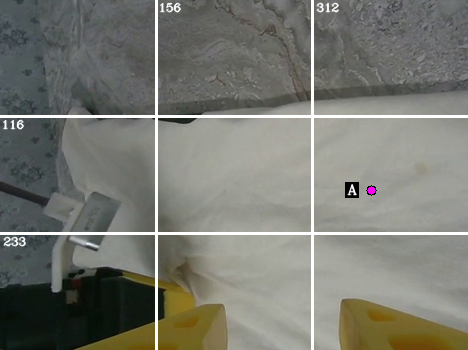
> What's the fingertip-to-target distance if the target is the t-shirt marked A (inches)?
approx. 4.7 inches
